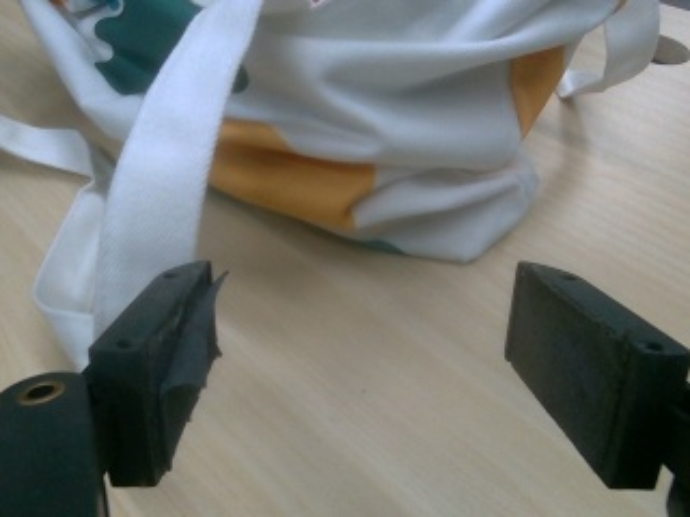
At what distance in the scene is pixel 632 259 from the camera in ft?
0.76

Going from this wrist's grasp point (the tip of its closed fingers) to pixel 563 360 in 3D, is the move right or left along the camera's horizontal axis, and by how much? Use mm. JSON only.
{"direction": "right", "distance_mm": 36}

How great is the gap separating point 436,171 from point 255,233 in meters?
0.09

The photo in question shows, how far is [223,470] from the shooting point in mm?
162

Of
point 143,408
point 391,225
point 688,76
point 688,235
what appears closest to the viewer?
point 143,408

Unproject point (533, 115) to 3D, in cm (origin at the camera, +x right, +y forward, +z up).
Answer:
(8.0, 20.4, 6.1)

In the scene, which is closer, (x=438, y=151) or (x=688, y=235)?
(x=438, y=151)

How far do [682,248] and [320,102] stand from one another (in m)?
0.20

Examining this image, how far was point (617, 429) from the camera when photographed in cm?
7.3

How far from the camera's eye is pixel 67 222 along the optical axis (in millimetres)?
203

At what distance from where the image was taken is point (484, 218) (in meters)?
0.21

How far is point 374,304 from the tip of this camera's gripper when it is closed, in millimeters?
96

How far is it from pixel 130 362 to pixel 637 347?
72mm

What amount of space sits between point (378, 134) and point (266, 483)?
0.412 ft

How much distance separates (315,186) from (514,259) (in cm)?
10.9

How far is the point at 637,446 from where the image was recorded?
0.07m

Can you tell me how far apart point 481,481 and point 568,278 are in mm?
103

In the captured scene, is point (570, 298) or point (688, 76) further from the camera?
point (688, 76)

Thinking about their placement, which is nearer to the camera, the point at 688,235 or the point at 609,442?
the point at 609,442

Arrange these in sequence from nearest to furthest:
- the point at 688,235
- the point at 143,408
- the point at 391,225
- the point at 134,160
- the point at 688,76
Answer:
the point at 143,408
the point at 134,160
the point at 391,225
the point at 688,235
the point at 688,76

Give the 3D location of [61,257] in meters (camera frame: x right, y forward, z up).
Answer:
(-0.122, 0.194, 0.000)

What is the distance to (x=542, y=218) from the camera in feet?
0.81

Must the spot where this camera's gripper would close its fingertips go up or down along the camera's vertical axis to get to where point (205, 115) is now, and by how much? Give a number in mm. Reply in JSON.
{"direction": "up", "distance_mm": 43}

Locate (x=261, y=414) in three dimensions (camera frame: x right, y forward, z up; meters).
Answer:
(-0.031, 0.175, -0.059)

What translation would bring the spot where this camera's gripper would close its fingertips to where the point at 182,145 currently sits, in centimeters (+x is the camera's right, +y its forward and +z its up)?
(-4.2, 0.0, 3.4)

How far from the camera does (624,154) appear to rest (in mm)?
280

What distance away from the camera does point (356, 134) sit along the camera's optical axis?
15.9cm
